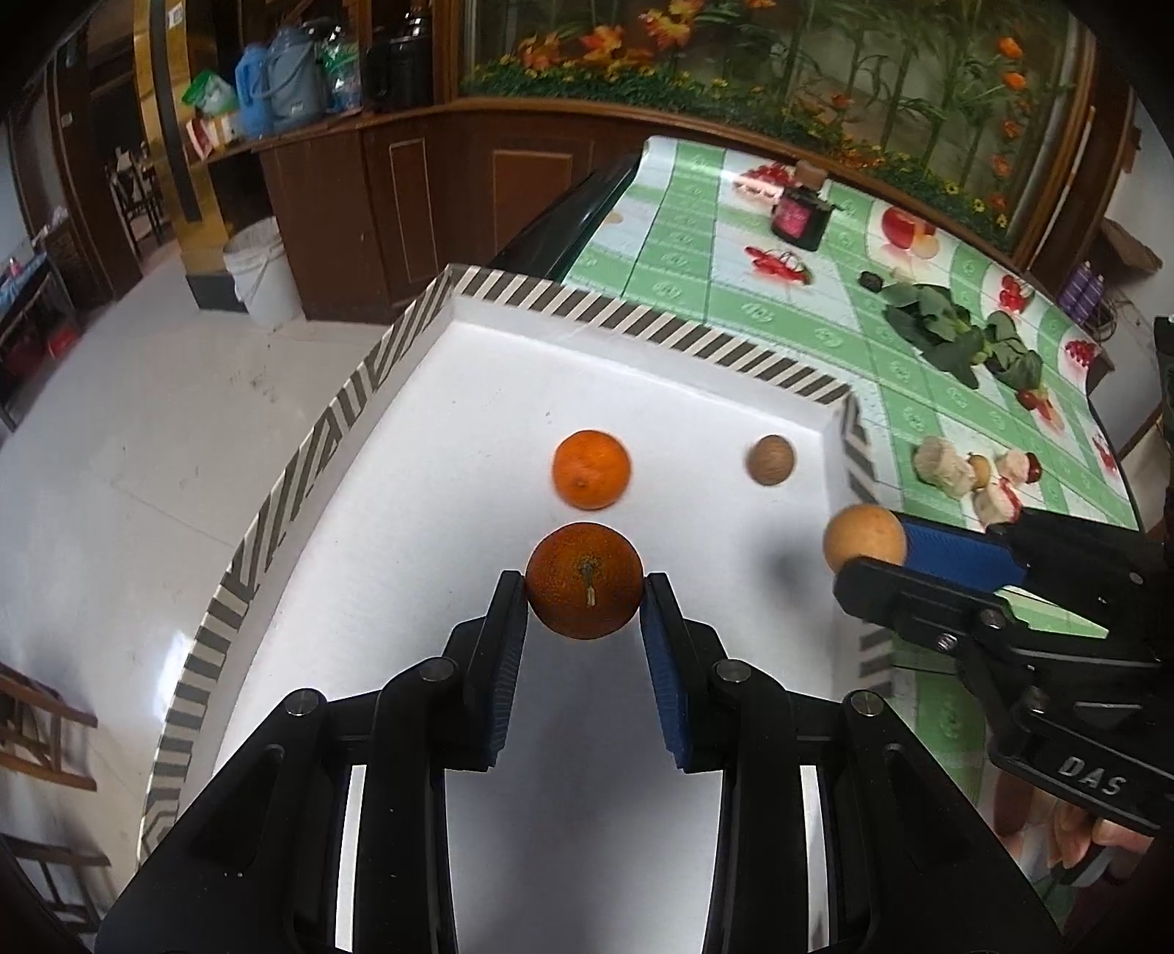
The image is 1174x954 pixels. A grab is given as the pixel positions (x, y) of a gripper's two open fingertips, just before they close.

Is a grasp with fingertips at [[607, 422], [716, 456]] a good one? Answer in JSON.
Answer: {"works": false, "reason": "misses"}

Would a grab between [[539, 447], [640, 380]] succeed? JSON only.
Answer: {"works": false, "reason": "slips"}

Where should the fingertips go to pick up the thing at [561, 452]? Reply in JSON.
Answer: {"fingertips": [[527, 463], [651, 499]]}

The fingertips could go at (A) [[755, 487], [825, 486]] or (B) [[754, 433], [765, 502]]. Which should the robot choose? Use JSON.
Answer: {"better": "B", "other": "slips"}

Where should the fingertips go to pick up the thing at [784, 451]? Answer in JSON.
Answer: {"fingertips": [[733, 439], [801, 497]]}

